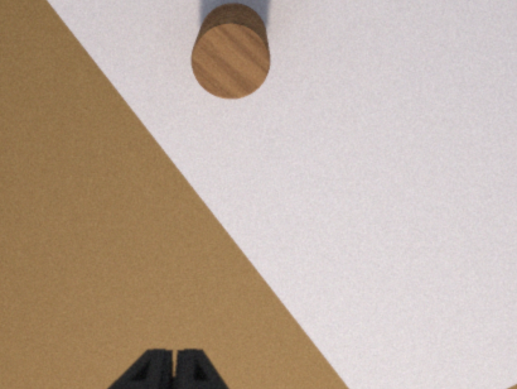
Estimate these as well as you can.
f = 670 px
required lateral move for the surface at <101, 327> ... left
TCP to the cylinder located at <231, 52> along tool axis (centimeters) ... 23
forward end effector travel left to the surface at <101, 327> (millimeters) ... 291
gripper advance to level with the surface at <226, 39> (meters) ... 0.23
